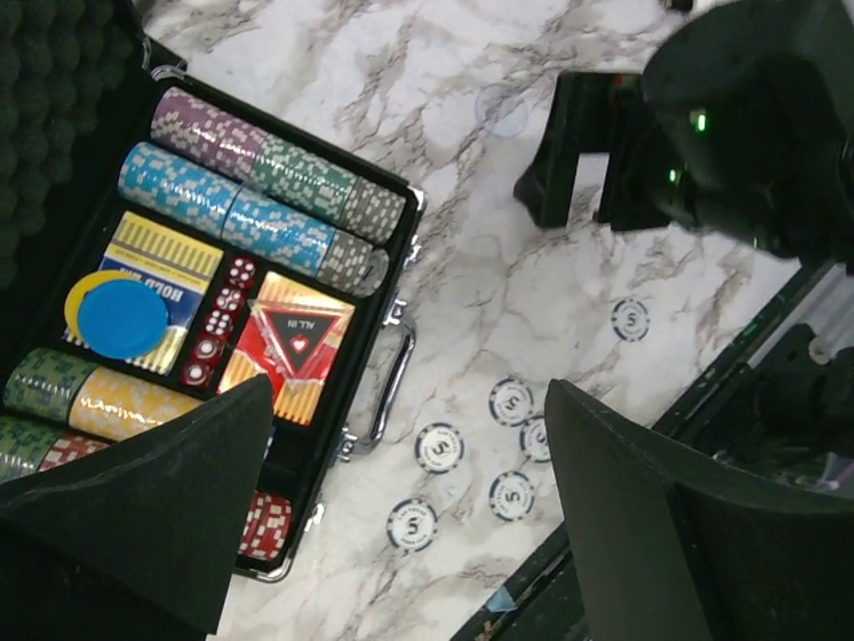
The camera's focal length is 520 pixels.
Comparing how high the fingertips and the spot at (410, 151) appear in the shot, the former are lower.
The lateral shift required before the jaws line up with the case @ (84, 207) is 8.2in left.
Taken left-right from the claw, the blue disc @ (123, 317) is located 7.3in left.
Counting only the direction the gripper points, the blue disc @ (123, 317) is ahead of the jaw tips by 5.1in.
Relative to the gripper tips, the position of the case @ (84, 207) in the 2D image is higher.
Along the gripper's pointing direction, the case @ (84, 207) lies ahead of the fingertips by 7.2in.
